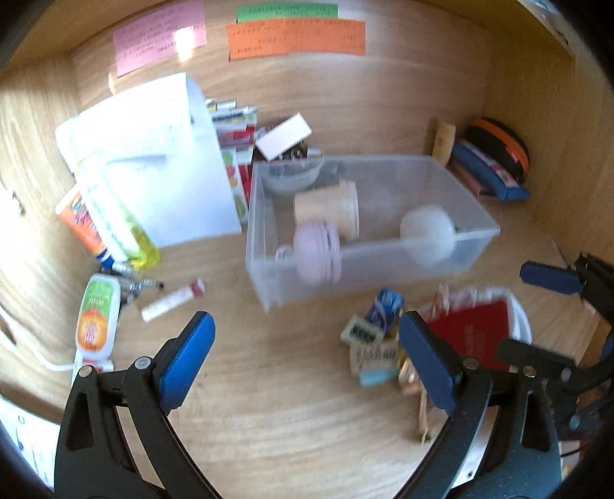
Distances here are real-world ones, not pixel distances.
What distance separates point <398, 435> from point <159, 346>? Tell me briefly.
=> approx 23.9cm
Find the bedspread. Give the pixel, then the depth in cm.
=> This photo doesn't show any bedspread.
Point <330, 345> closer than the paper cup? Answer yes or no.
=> yes
